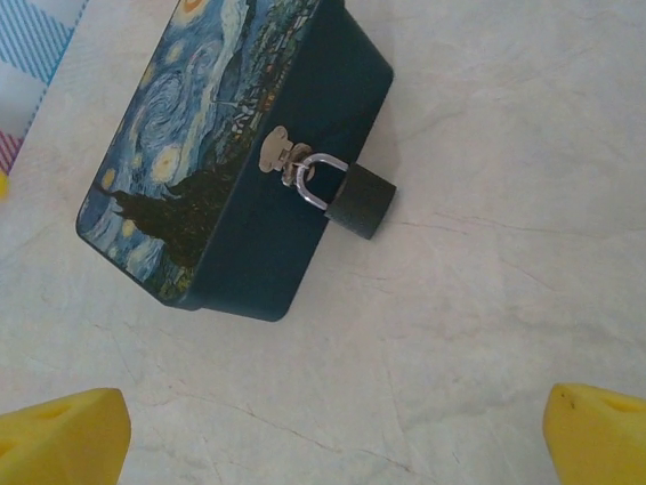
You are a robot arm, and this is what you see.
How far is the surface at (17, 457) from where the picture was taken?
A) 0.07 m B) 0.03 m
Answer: A
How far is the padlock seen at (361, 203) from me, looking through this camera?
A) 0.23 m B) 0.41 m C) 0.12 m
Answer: A
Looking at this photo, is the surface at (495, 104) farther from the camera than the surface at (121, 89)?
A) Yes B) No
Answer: B
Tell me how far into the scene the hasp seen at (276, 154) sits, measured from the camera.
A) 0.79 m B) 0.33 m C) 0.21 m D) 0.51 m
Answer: C
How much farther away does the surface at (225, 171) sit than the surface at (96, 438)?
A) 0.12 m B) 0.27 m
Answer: A
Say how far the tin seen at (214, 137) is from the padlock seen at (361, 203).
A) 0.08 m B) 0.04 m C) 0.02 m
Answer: A
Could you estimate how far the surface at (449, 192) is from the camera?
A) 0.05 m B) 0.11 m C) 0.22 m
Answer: C
